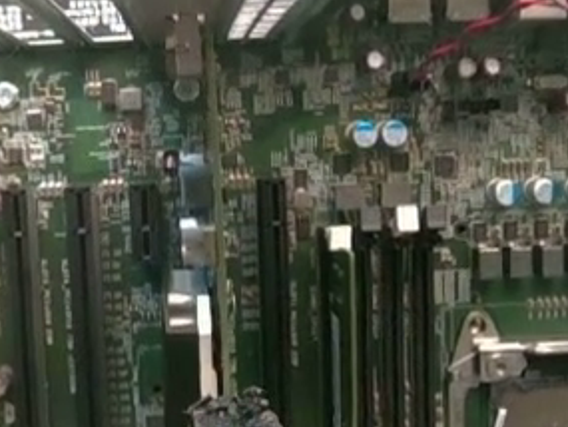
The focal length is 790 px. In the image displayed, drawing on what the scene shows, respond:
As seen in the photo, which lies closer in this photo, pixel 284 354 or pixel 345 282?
pixel 345 282

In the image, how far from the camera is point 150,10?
17.6 cm

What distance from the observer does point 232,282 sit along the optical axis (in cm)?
25.9

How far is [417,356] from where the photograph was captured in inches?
10.51

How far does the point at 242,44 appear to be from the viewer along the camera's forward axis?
25.2cm

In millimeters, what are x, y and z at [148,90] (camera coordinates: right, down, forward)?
(-44, -40, 250)

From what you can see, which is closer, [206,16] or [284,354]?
[206,16]

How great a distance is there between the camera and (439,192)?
0.265 meters

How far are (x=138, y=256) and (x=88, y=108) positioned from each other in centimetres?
5.0

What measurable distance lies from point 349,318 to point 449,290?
0.154ft

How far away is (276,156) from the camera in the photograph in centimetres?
25.7

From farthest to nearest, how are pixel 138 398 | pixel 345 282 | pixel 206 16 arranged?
1. pixel 138 398
2. pixel 345 282
3. pixel 206 16

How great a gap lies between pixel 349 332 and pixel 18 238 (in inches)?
4.20

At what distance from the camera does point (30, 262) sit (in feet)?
0.798

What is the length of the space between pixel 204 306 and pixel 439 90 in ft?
0.373

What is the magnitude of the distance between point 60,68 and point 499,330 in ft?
0.552

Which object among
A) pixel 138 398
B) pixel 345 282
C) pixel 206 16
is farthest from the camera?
pixel 138 398

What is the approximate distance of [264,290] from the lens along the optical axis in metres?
0.259

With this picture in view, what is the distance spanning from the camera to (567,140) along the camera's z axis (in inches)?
10.56

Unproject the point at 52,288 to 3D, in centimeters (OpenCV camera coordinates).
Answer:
(-7.6, 2.5, 25.2)

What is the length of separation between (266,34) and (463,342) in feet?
0.397

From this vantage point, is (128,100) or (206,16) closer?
(206,16)

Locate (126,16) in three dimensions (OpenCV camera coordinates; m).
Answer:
(-0.039, -0.049, 0.190)
